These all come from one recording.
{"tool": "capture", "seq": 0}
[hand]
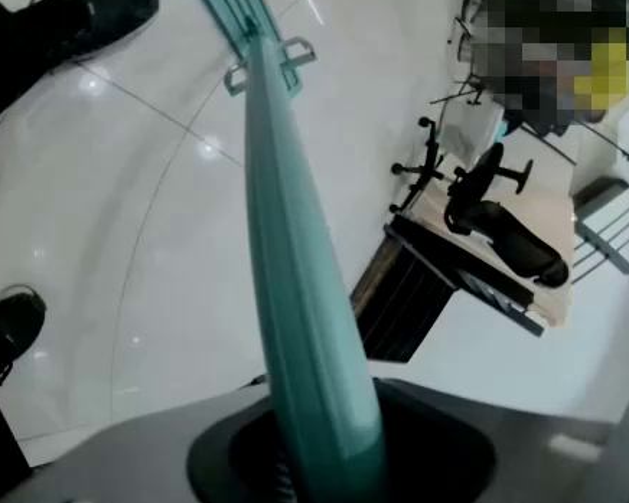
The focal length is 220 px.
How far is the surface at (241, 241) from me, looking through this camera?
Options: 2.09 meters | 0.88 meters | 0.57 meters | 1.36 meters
0.57 meters

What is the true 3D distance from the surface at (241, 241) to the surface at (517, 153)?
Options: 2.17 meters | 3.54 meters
3.54 meters

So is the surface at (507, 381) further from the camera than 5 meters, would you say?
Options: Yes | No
No

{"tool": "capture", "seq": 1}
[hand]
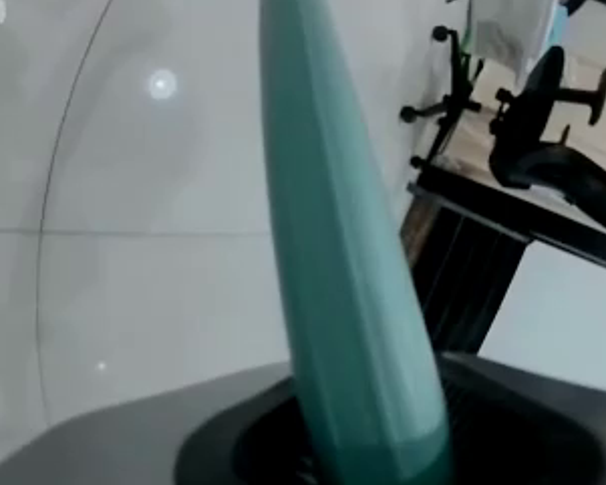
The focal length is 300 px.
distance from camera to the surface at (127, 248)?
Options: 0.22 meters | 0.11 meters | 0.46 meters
0.46 meters

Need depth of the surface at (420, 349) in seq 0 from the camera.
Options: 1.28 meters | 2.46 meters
2.46 meters

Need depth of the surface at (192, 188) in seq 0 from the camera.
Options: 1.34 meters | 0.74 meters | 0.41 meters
0.41 meters

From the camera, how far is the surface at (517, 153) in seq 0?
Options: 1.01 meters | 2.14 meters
2.14 meters

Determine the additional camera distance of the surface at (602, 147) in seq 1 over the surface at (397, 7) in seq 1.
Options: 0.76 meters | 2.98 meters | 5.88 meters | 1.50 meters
0.76 meters

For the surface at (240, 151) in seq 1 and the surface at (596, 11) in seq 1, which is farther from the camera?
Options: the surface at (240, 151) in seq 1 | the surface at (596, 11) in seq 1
the surface at (596, 11) in seq 1

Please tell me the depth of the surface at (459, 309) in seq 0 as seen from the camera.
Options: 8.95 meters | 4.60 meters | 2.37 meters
2.37 meters

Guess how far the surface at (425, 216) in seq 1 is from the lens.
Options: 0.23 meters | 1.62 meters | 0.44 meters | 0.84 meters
1.62 meters

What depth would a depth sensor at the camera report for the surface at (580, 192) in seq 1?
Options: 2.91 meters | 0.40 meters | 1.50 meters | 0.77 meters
0.77 meters

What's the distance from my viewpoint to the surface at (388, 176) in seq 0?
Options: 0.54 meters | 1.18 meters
1.18 meters

